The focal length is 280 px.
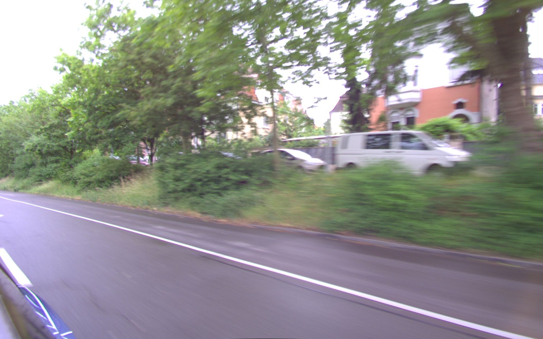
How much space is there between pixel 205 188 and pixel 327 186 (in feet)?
16.6

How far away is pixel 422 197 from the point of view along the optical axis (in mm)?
5993

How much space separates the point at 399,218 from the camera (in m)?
6.30

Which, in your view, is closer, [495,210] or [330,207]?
[495,210]

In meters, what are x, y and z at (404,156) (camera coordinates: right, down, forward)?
(4.77, -0.40, 9.82)

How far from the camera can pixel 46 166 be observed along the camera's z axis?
29.4 meters

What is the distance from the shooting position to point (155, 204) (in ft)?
44.5

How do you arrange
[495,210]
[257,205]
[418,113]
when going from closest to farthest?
[495,210]
[257,205]
[418,113]

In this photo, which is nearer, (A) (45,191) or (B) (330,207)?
(B) (330,207)

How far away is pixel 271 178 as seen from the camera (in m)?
11.7

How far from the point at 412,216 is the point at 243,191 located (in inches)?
221

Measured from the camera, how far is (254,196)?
1006 centimetres

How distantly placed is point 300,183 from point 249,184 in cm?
209

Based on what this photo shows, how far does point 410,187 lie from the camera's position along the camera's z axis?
6.20 metres

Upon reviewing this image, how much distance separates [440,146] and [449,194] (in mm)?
3809

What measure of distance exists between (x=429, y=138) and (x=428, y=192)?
406 centimetres

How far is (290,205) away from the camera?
9.20 meters

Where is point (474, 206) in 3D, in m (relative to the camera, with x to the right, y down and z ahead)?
(4.83, 0.85, 6.57)

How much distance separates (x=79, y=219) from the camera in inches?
403

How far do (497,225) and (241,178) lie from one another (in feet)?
25.5

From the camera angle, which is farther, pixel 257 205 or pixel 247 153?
pixel 247 153

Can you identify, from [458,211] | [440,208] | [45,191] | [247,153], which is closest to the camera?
[458,211]

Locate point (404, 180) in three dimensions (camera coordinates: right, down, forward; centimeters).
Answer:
(303, 26, 621)
